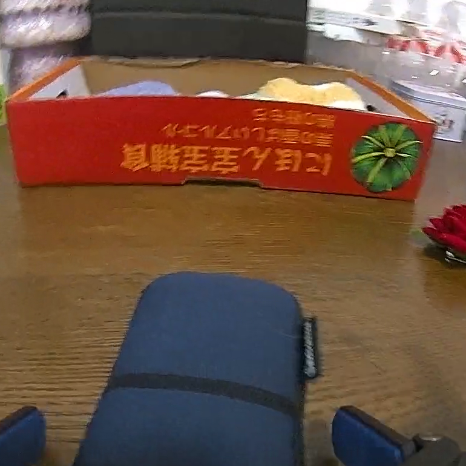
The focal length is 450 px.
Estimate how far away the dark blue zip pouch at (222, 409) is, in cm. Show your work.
Real span ≈ 6.7 cm
Endpoints: (100, 399), (303, 416)
Span in the image = sqrt((303 - 100)^2 + (416 - 399)^2) = 204 px
Depth = focal length * real span / span in the image = 450 * 6.7 / 204 = 14.8 cm
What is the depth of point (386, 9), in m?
0.512
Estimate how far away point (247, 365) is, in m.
0.155
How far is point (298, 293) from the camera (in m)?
0.232
